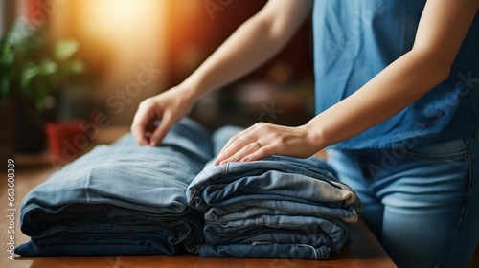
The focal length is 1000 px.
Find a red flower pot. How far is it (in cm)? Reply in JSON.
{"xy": [66, 139], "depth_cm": 278.6}
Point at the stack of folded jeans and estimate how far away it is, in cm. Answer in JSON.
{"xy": [121, 200], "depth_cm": 178.0}
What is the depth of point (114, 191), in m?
1.776
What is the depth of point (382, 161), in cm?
202.5
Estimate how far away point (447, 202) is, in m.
1.954
